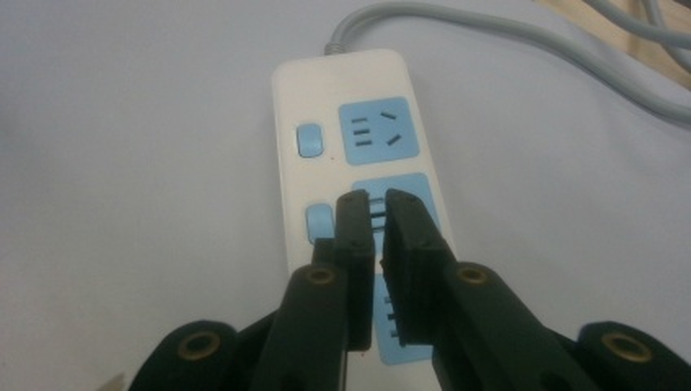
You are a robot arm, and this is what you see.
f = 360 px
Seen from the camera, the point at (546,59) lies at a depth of 22.3 centimetres.
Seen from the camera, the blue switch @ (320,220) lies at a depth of 15.4 centimetres.
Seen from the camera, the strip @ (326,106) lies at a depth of 17.6 centimetres.
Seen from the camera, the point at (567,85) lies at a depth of 21.5 centimetres.
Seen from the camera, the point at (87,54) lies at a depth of 22.8 centimetres.
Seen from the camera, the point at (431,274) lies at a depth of 7.5 centimetres.
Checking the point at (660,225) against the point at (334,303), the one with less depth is the point at (334,303).
